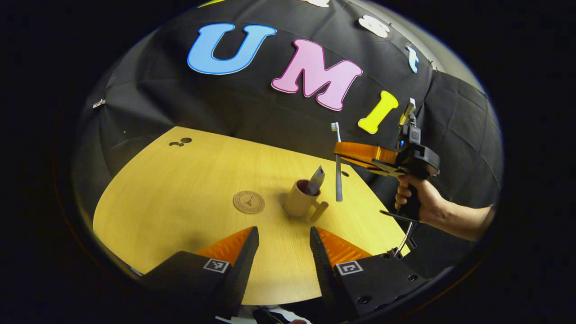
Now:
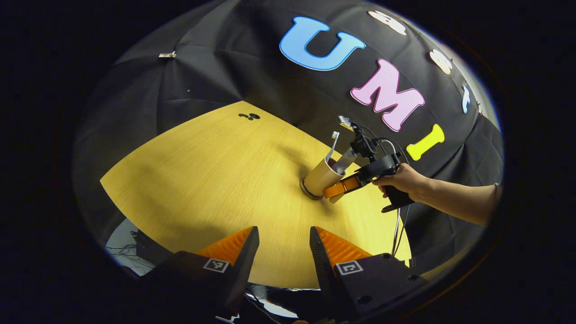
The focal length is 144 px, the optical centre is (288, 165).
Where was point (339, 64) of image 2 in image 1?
[251, 59]
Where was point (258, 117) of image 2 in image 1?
[190, 140]
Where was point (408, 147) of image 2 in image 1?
[360, 123]
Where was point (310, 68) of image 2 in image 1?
[222, 73]
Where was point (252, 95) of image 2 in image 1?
[183, 118]
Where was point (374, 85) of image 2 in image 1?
[296, 69]
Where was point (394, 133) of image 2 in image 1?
[338, 113]
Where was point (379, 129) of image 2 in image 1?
[319, 113]
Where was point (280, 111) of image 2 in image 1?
[211, 126]
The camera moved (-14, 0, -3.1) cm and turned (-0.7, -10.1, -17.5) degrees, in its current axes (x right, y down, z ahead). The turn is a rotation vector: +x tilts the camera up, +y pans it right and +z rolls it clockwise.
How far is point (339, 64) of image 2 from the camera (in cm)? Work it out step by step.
Same point in image 1: (251, 59)
Lens distortion: too large to triangulate
Depth by eye ≈ 43.3 cm
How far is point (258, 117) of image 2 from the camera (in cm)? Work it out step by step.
Same point in image 1: (190, 140)
Lens distortion: too large to triangulate
Depth by eye ≈ 61.8 cm
